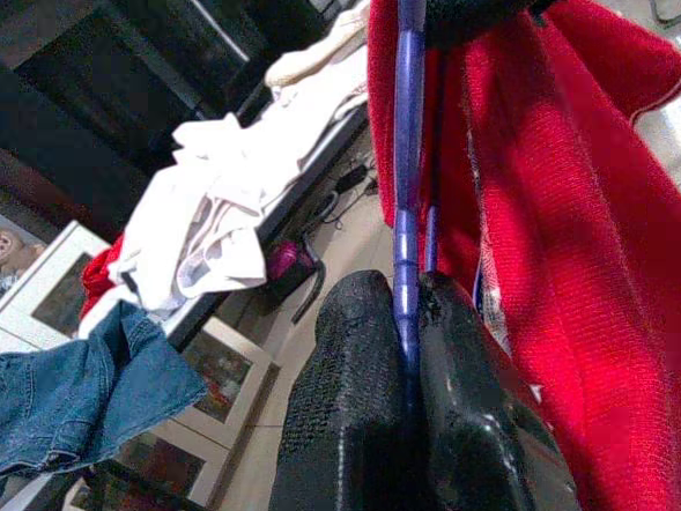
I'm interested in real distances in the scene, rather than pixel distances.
Q: Next, the distance between point 75,380 and point 475,293.
A: 608 mm
Q: Checking: how far is point 483,180 from my camera right now?
A: 112 mm
Q: Can you tell how far point 126,424 is from the camera?
A: 484 mm
Q: Let me know how far beyond point 401,5 point 53,472 sits along the viewing direction.
A: 398 mm
Q: More than 300 mm between the camera and point 243,134? (Y/N)
A: Y
Q: I'm wondering how far point 483,180 is from point 401,5.
A: 44 mm
